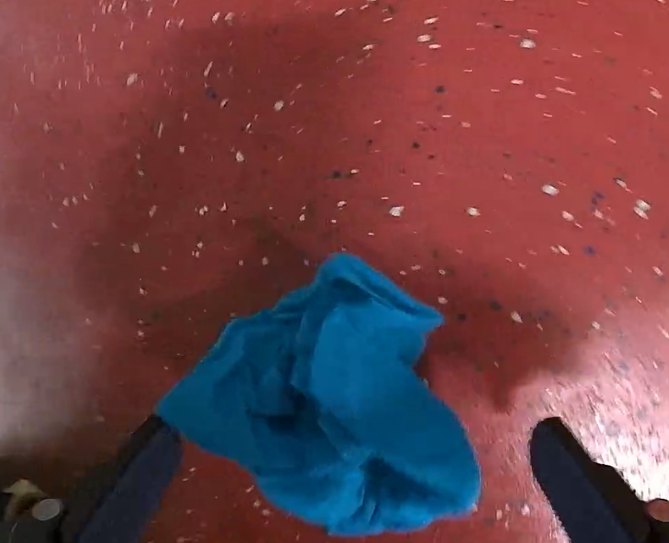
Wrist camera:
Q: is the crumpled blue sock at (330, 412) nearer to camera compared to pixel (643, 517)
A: no
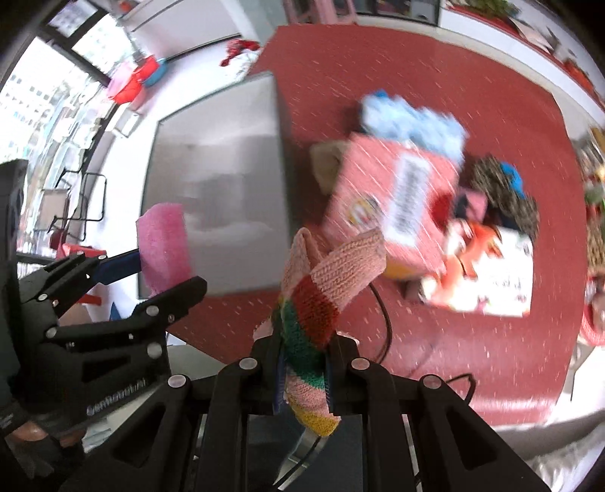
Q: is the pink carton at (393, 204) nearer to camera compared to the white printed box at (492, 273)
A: yes
